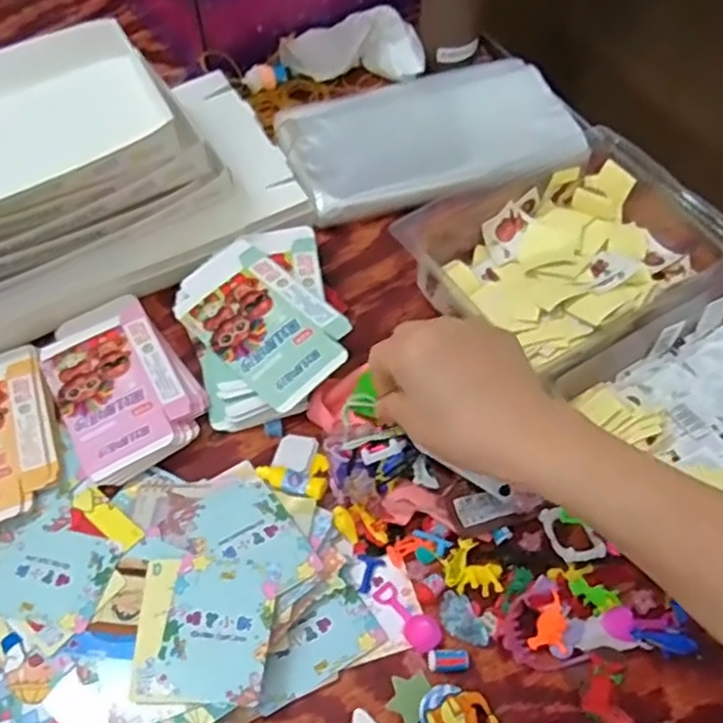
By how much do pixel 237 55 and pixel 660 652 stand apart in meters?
0.62

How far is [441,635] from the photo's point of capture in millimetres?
408

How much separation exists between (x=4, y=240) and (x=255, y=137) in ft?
0.77

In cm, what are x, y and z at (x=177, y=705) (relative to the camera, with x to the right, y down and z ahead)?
(-10.2, 19.1, 36.3)

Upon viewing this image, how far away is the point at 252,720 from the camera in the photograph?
37.8 centimetres

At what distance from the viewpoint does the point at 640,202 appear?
0.59 m

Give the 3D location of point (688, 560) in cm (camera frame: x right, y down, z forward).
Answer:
(15.0, 9.3, 32.2)

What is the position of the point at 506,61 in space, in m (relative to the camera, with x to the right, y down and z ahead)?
(0.136, -0.281, 0.724)

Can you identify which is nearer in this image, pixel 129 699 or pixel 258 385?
pixel 129 699

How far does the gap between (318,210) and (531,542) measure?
0.32 meters

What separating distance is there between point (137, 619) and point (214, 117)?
430 mm

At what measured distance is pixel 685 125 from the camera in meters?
0.91

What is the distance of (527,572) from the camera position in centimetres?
42.4

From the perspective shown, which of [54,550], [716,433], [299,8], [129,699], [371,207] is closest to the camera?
[129,699]

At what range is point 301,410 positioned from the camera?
1.657 feet

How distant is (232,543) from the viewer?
0.43 metres

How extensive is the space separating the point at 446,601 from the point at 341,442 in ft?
0.41

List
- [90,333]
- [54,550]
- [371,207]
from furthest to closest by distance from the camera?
[371,207] > [90,333] > [54,550]

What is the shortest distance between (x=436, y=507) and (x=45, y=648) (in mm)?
252

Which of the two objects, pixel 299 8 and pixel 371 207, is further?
pixel 299 8

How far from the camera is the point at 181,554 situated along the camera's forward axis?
0.42 m

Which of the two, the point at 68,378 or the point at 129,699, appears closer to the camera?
the point at 129,699

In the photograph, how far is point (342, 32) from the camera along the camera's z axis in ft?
2.32
